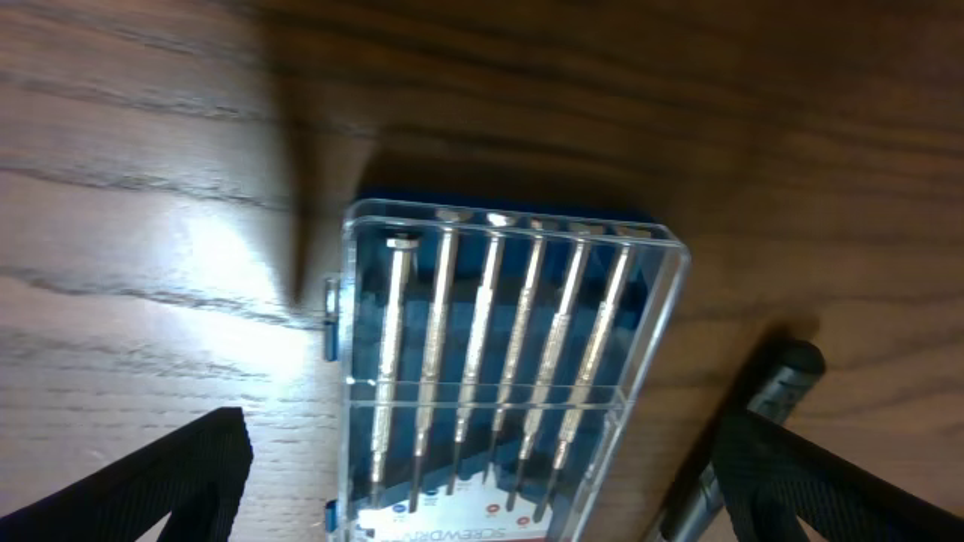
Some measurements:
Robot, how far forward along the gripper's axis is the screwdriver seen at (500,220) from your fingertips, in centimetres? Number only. 2.3
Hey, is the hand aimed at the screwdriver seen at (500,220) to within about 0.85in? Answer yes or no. No
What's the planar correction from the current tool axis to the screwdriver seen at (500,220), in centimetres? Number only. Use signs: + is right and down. 0.5, -3.9
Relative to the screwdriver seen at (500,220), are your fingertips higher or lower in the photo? Lower
